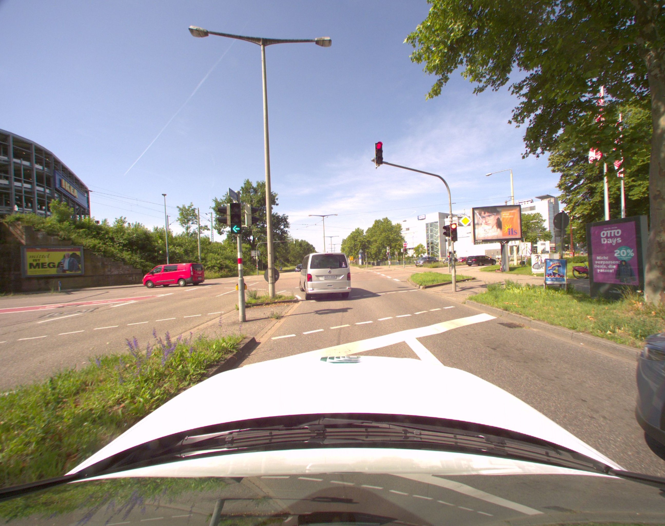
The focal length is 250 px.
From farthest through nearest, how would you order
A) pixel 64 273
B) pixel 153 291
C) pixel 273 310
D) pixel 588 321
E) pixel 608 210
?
pixel 608 210
pixel 64 273
pixel 153 291
pixel 273 310
pixel 588 321

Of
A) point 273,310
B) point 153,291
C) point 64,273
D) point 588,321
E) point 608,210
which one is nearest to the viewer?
point 588,321

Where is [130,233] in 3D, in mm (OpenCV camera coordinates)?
(-24313, -3306, 29290)

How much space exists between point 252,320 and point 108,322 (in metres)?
4.87

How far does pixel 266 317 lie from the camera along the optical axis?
711cm

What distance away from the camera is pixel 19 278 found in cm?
2258

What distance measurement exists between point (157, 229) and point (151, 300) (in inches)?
1166

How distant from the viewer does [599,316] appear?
198 inches

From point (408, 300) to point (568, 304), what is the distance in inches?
177

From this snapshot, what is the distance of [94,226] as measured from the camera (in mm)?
28326

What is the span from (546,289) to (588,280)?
1221 mm

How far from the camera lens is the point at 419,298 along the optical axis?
10301 millimetres

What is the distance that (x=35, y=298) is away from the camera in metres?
17.0

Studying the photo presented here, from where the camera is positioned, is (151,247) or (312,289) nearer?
(312,289)

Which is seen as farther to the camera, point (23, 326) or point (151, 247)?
point (151, 247)

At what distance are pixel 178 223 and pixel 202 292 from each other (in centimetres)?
3164

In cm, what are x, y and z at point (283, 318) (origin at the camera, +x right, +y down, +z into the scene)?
(-154, 160, 713)

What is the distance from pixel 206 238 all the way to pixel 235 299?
4912cm

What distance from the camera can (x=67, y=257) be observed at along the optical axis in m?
24.1

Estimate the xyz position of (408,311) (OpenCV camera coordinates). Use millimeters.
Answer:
(2146, 1490, 7542)

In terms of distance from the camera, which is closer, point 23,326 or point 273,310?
point 273,310

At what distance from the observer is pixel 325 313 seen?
7.41 meters

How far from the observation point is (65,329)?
23.3 feet
